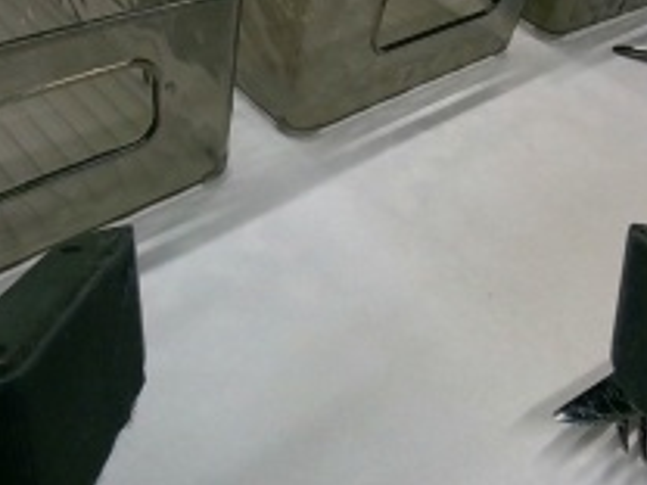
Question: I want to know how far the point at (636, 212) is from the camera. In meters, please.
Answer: 0.276

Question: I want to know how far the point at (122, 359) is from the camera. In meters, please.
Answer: 0.088

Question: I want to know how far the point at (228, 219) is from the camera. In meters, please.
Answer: 0.239

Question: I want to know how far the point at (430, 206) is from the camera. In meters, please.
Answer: 0.259

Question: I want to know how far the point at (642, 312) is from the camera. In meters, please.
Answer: 0.093

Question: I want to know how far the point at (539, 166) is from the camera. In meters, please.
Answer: 0.289

